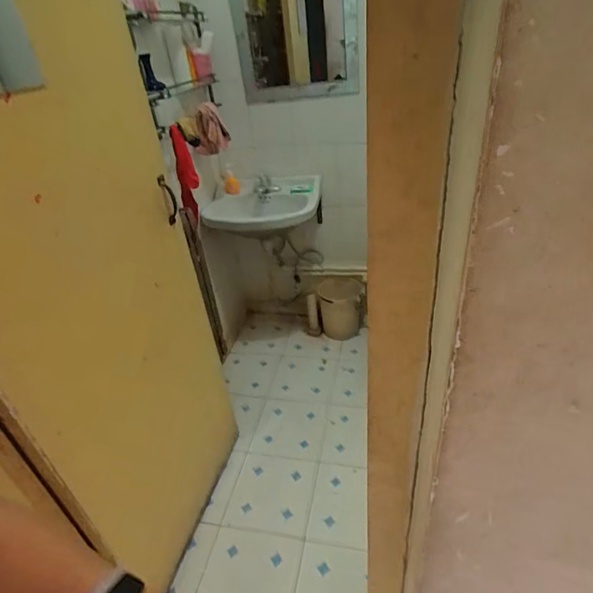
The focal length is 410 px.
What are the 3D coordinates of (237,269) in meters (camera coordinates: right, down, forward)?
(-0.336, -0.151, 2.329)

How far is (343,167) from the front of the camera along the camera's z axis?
6.147ft

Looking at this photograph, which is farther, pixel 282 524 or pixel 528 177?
pixel 282 524

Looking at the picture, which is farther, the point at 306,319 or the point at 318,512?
the point at 306,319

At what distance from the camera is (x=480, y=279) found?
0.203 metres

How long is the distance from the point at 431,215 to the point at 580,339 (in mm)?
123

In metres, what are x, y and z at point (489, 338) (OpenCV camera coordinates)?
(0.103, 0.023, 0.219)

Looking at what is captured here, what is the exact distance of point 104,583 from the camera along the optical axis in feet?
1.163

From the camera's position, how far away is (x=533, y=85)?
0.509 feet

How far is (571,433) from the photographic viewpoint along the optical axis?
247 millimetres

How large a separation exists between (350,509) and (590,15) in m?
1.517

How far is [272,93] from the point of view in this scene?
1.750 meters

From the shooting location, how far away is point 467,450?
276mm

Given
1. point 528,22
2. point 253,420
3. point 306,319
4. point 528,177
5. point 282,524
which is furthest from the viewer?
point 306,319

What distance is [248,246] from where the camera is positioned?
2281 millimetres

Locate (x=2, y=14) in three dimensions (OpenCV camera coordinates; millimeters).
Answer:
(-483, -462, 672)

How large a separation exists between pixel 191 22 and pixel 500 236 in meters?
1.911

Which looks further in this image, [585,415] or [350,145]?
[350,145]

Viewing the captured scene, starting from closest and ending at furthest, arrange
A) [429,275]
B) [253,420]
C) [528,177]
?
[528,177]
[429,275]
[253,420]

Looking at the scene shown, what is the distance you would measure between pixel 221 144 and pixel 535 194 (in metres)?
1.782

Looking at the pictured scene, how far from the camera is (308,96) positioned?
5.634 feet

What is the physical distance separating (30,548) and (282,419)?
150.2 cm

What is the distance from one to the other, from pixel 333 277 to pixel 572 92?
2.145 meters
